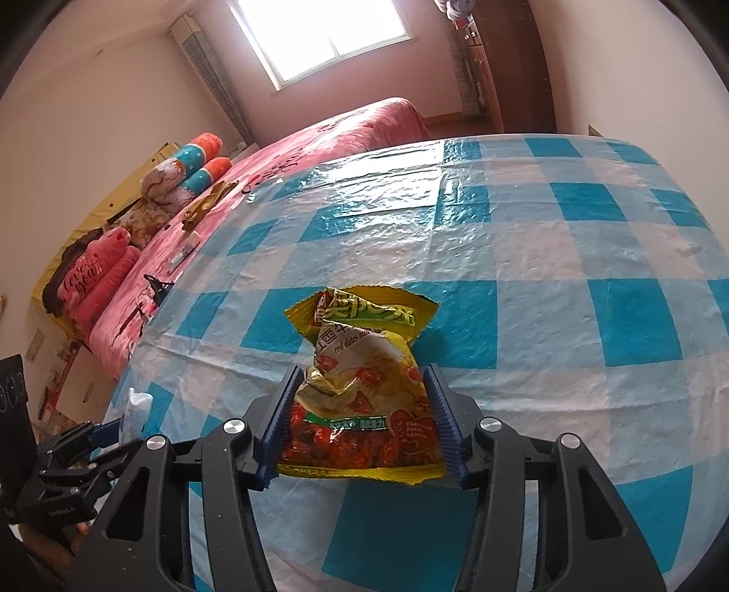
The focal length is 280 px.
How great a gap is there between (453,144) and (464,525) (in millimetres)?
353

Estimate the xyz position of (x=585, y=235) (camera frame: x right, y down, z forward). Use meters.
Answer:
(0.146, -0.044, 0.143)

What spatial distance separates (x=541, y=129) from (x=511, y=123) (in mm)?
173

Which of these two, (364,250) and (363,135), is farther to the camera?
(363,135)

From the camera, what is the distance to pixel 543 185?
18.8cm

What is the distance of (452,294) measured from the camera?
0.155 m

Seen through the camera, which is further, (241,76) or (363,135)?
(241,76)

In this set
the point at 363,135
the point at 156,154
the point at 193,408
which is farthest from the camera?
the point at 156,154

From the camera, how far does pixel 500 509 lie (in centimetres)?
4.2

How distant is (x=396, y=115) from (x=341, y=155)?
61.1 cm

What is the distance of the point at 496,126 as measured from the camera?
1384mm

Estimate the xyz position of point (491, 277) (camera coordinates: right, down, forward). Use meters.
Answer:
(0.073, -0.014, 0.152)

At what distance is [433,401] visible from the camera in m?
0.093

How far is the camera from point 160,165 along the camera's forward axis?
1418 millimetres

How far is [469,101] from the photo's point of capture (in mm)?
1807

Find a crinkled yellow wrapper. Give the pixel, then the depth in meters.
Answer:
(365, 392), 0.099 meters

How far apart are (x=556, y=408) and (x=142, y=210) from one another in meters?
2.343

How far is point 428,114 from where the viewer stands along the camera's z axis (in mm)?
2085
